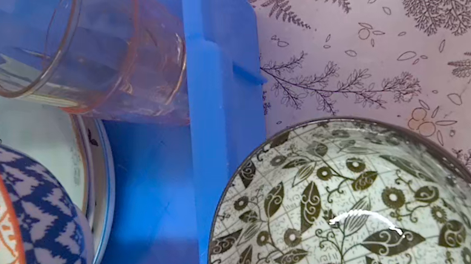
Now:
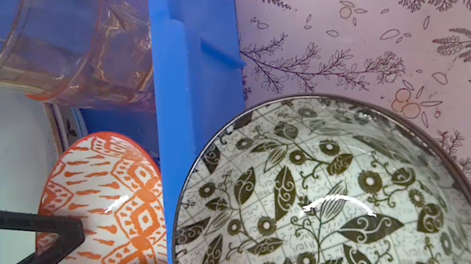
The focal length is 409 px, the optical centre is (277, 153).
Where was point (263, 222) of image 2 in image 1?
[289, 233]
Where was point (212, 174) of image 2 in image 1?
[246, 189]
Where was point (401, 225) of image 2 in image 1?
[422, 239]
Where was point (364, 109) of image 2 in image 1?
[396, 132]
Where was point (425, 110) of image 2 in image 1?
[440, 128]
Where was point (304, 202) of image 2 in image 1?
[329, 215]
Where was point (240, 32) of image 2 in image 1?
[260, 49]
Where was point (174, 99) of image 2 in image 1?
[207, 116]
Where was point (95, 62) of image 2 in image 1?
[129, 78]
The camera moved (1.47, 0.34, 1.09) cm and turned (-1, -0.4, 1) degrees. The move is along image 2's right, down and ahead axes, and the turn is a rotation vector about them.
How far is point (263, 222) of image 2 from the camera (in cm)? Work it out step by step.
Same point in image 1: (289, 233)
Lens distortion: small, but non-square pixels can throw off triangulation
Depth by eye ≈ 19.5 cm
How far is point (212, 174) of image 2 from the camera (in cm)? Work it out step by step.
Same point in image 1: (246, 189)
Lens distortion: small
Corrected for the turn = (246, 189) rotated by (1, 0.4, -1) degrees = (249, 182)
Parallax in x = 249 - 212 = 37 px
Pixels from centre = 249 - 277 = -28 px
Depth = (focal length × move right - pixels from centre × move ahead) / parallax = (409 × 1.47 - (-28) × 1.09) / 37 = (601.23 - (-30.52)) / 37 = 631.75 / 37 = 17.1 cm
